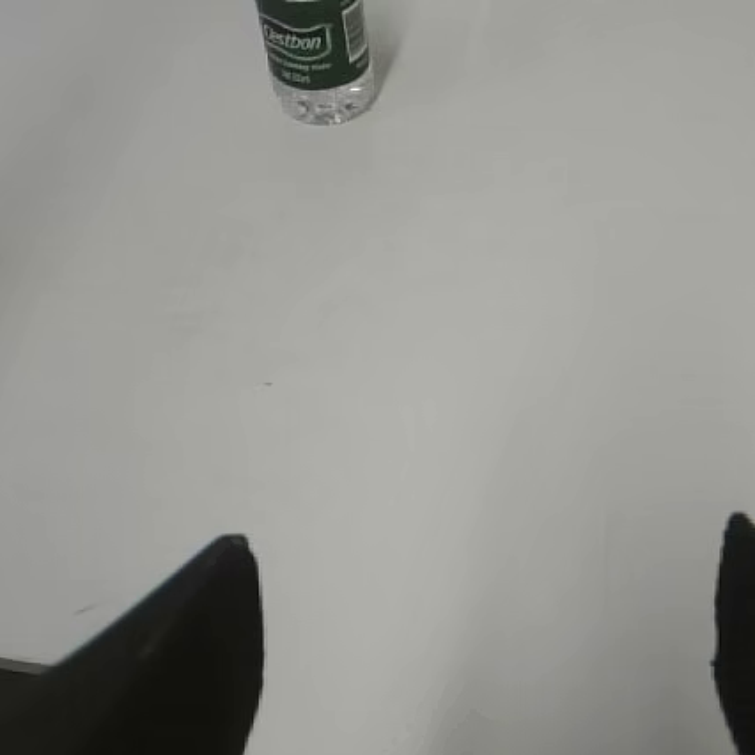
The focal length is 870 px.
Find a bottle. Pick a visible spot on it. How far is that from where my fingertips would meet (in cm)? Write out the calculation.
Where the fingertips would meet: at (490, 576), depth ≈ 12.1 cm
Bottle: at (314, 39), depth ≈ 43.9 cm
Forward = object depth − fingertip depth = 43.9 − 12.1 = 31.8 cm
Right of the fingertips ≈ -9.1 cm
Down from the fingertips ≈ -20.3 cm
Straight-line distance = √(forward² + right² + down²) = √(31.8² + (-9.1)² + (-20.3)²) = 38.8 cm
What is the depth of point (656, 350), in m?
0.424
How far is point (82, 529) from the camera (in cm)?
36.0
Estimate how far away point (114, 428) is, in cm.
38.9
